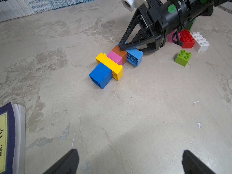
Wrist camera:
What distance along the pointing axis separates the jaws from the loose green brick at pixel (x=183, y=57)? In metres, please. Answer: about 0.233 m
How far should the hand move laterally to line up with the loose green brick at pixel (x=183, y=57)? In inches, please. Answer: right: 5.4 in
